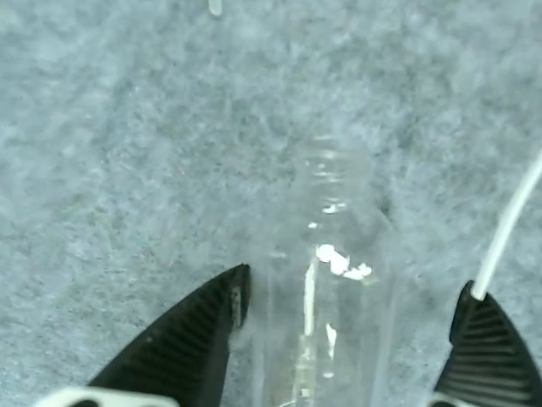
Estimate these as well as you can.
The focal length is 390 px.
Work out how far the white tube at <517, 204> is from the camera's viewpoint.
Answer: 11.9 centimeters
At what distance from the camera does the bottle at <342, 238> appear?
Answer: 12.3 centimeters
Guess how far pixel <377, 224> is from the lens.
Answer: 12.5 centimeters
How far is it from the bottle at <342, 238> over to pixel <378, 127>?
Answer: 3.6 centimeters
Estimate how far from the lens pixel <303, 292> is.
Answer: 13.1 centimeters
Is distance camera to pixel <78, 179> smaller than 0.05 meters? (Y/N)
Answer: N
